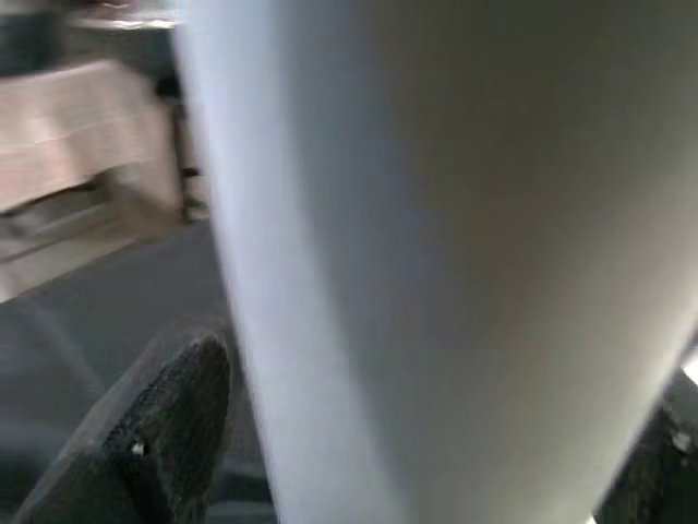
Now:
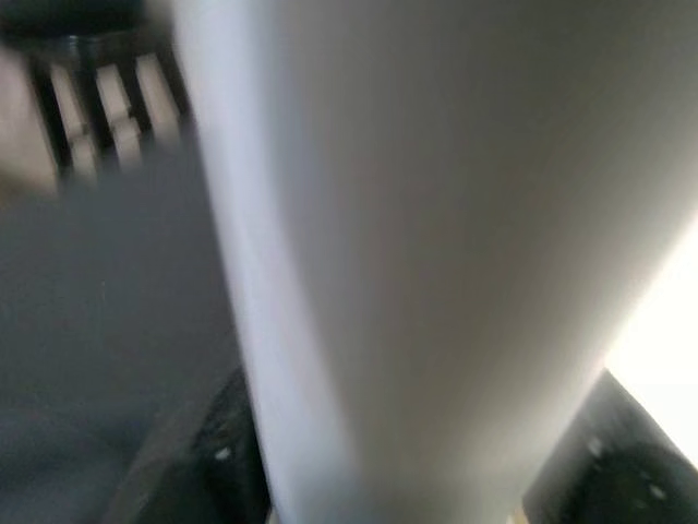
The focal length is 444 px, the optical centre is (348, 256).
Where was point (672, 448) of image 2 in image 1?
out of view
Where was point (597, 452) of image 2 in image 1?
on the gripper
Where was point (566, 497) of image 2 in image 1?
on the gripper
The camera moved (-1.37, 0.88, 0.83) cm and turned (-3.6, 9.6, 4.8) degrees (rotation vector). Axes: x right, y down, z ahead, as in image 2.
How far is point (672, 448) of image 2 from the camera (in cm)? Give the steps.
Match in image 1: out of view, so can't triangulate
Estimated depth: about 6.0 cm
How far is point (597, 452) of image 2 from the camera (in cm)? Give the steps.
Match in image 1: it moves with the camera, so can't triangulate
Estimated depth: about 6.5 cm
